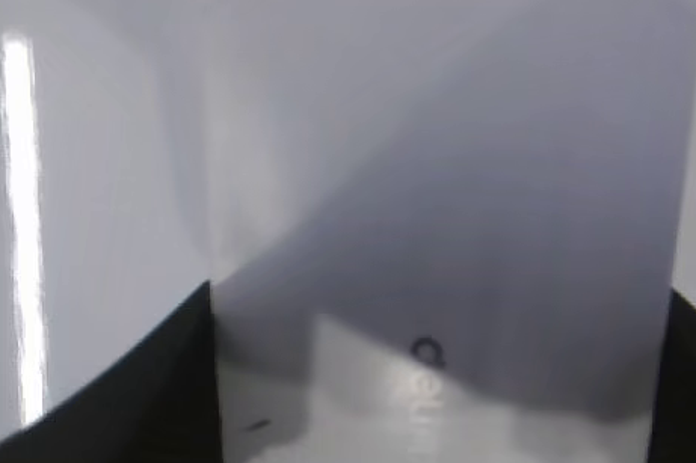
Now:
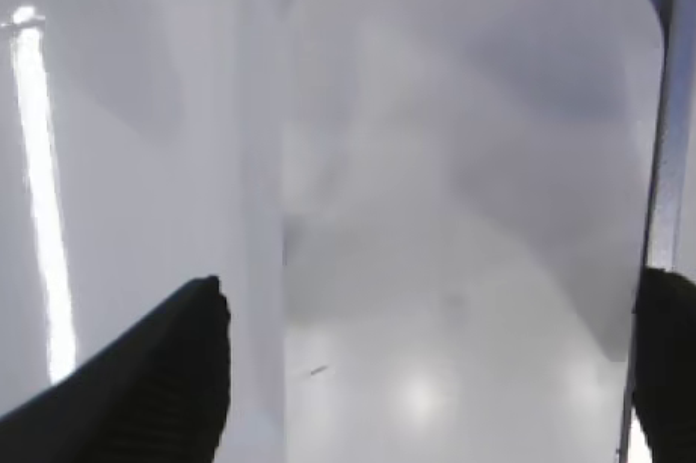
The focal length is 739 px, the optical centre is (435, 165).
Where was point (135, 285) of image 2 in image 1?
[141, 239]
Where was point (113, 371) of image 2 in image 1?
on the gripper
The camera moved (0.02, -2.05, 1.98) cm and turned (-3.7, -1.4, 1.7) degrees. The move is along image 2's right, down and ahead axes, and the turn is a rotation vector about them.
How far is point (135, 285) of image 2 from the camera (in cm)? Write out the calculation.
Match in image 1: (141, 239)
Lens distortion: small
Corrected for the turn = (141, 239) rotated by (3.7, 1.4, -1.7) degrees = (165, 199)
Disparity in y = 199 - 285 = -86 px
Pixels from centre = 199 - 165 = 34 px
Depth = (focal length * move down - pixels from centre * move ahead) / disparity = (739 * (-2.05) - 34 * 1.98) / (-86) = (-1514.95 - 67.32) / (-86) = -1582.27 / (-86) = 18.4 cm
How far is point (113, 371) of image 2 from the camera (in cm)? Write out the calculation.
Match in image 1: it moves with the camera, so can't triangulate
Estimated depth: about 8.8 cm
